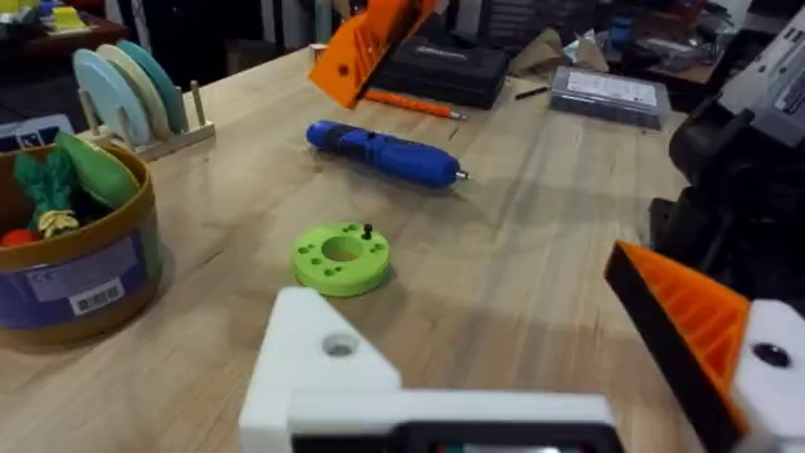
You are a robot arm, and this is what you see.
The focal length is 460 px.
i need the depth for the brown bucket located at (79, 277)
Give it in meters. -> 0.299m.
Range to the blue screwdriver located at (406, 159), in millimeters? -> 537mm.
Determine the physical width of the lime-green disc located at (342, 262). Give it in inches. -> 3.3in.
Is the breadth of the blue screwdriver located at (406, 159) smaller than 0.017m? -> No.
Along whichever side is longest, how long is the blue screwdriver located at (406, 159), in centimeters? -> 21.5cm.
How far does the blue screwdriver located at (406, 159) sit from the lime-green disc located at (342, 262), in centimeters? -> 18.6cm.
